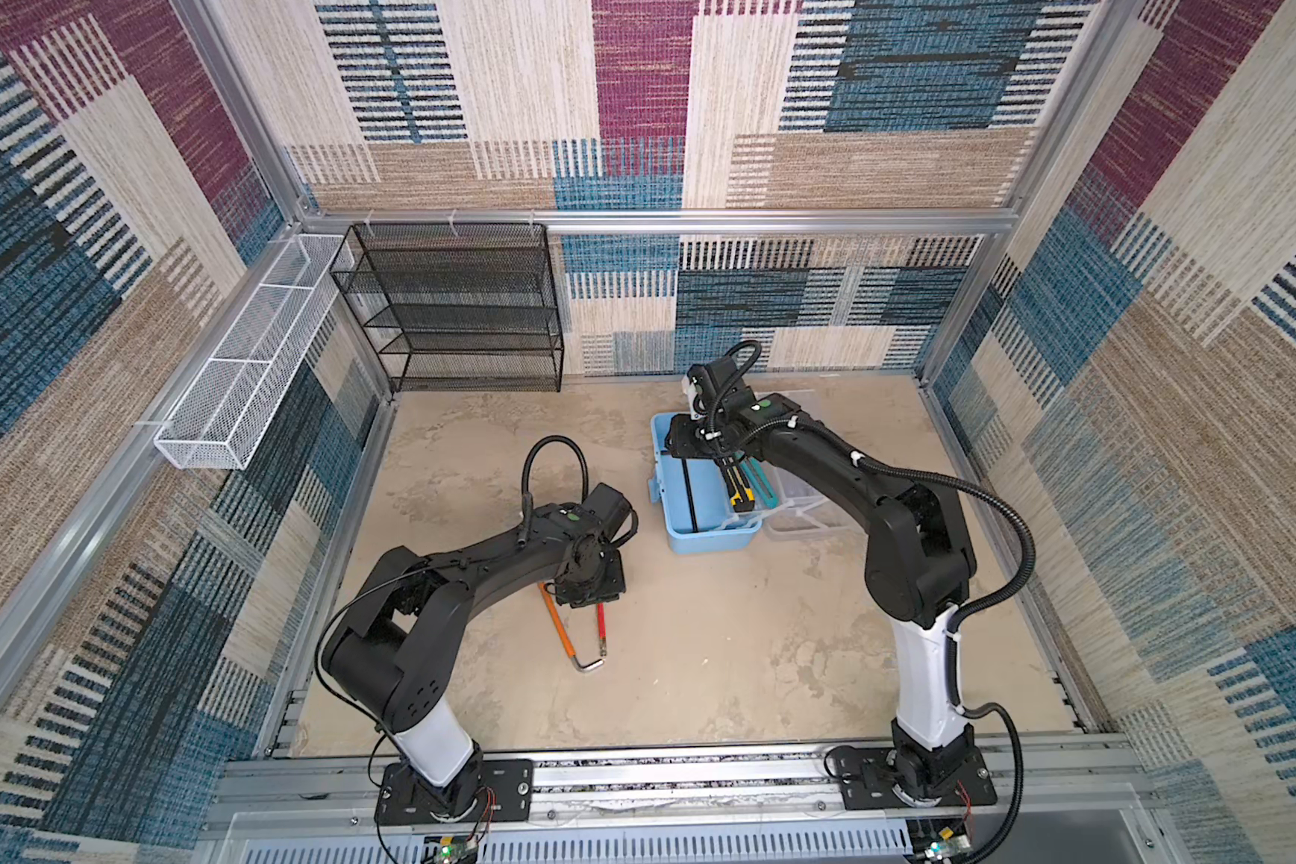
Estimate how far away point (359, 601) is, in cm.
48.5
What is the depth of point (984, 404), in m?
1.083
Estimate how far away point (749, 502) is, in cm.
93.2
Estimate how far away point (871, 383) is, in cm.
125.7
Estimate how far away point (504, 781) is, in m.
0.754
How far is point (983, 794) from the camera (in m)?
0.741
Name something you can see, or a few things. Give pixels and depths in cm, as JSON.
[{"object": "black wire mesh shelf", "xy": [438, 307], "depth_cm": 112.5}, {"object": "aluminium front rail", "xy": [722, 807], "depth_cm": 73.8}, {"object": "white wire mesh basket", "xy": [298, 291], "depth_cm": 89.9}]
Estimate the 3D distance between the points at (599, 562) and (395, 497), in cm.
48.6
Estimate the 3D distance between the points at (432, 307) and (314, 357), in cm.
23.5
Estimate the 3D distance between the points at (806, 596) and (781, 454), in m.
0.367
